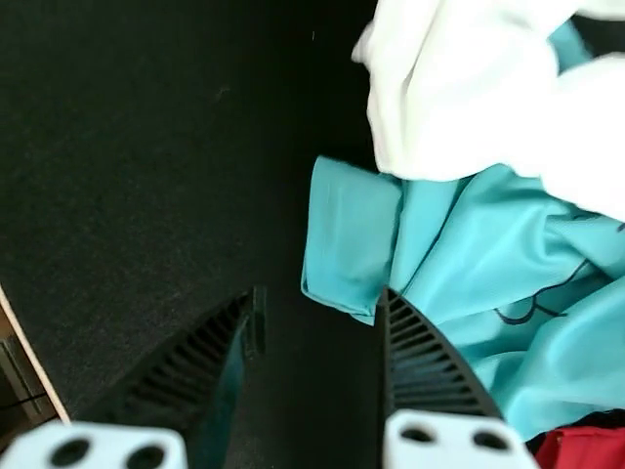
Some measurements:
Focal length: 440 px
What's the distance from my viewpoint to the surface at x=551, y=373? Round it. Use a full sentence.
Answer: In camera coordinates, the surface at x=551, y=373 has a depth of 20 centimeters.
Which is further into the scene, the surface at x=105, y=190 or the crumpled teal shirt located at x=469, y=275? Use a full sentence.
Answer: Measured from the camera, the farther of the surface at x=105, y=190 and the crumpled teal shirt located at x=469, y=275 is the surface at x=105, y=190.
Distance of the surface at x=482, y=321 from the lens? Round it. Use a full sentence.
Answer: The depth of the surface at x=482, y=321 is 22 centimeters.
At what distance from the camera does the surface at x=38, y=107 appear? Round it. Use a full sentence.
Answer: The camera sees the surface at x=38, y=107 at a depth of 30 centimeters.
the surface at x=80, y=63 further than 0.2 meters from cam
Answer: yes
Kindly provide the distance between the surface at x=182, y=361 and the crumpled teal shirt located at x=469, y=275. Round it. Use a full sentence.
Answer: The surface at x=182, y=361 and the crumpled teal shirt located at x=469, y=275 sit about 16 centimeters from each other.
